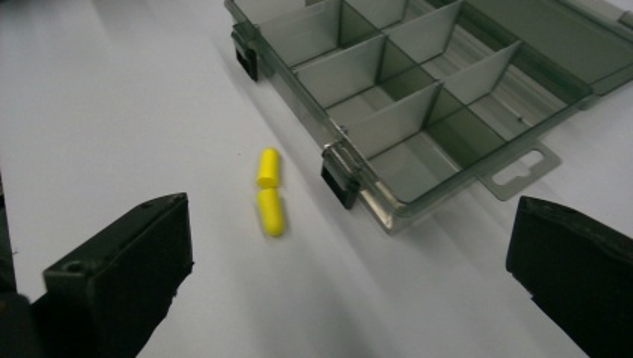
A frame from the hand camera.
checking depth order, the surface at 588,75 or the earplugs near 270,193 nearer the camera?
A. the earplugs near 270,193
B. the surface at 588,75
A
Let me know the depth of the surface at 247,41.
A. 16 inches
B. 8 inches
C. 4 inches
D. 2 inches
B
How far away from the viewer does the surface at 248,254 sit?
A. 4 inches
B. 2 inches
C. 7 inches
C
